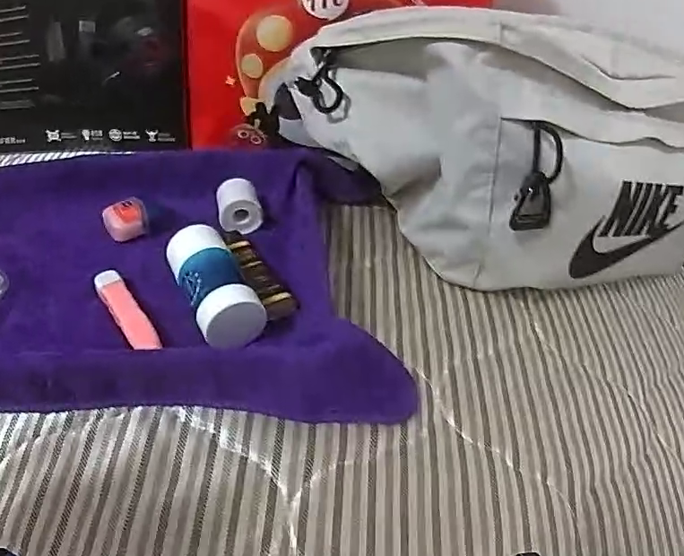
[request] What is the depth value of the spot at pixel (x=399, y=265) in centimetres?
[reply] around 38.4 cm
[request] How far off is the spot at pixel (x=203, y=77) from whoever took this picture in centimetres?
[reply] around 41.9 cm
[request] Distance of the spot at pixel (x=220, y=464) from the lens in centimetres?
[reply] around 24.8 cm
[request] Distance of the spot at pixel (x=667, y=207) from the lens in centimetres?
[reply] around 36.0 cm
